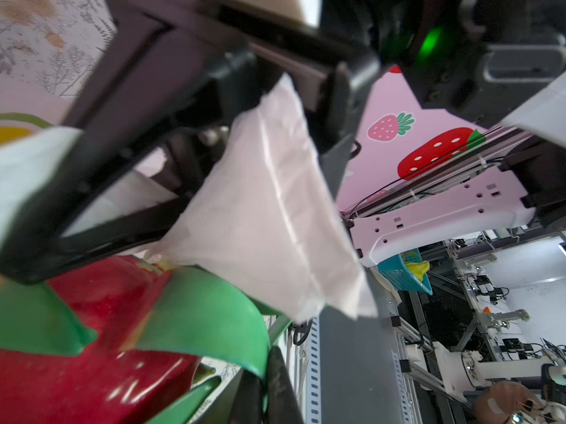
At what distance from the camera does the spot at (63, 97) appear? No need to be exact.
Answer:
11 in
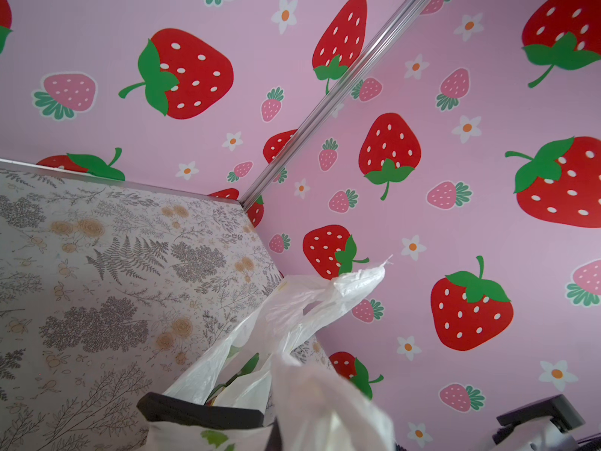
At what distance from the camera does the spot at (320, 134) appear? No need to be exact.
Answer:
33 in
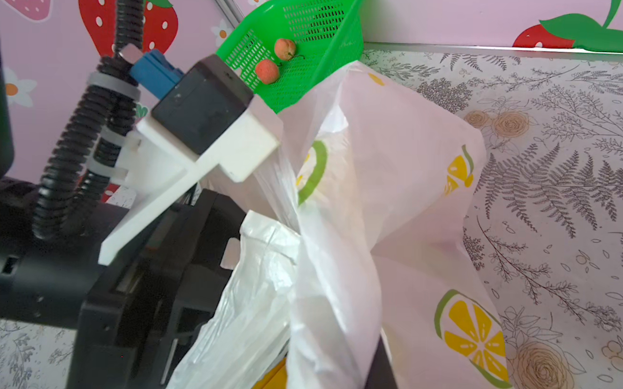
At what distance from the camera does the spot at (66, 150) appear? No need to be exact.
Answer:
5 in
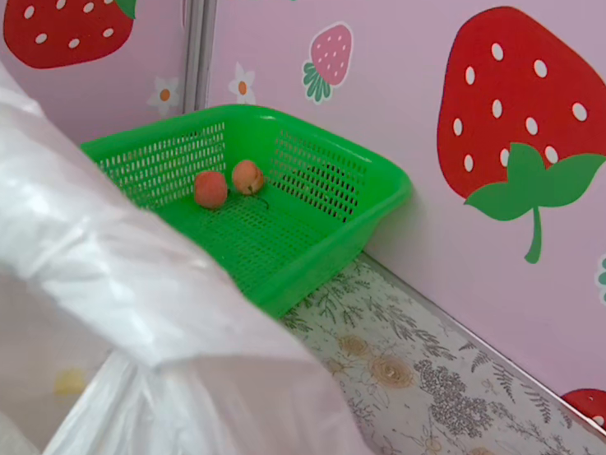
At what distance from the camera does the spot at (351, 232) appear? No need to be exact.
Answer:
20 in
